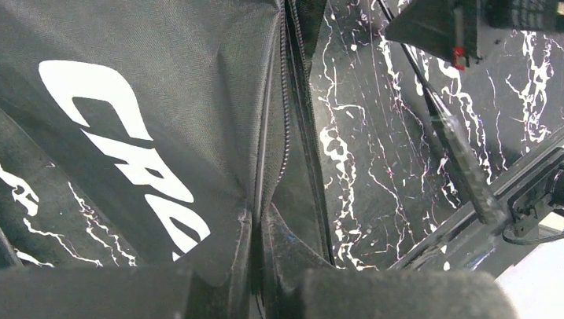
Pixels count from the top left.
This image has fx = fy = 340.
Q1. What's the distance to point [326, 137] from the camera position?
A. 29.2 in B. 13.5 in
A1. B

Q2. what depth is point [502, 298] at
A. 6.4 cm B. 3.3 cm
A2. B

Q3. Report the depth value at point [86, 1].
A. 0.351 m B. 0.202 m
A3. B

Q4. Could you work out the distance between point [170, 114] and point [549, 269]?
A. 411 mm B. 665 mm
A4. B

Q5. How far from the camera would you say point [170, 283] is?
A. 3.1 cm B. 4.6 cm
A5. A

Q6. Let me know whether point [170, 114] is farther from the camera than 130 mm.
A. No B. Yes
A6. B

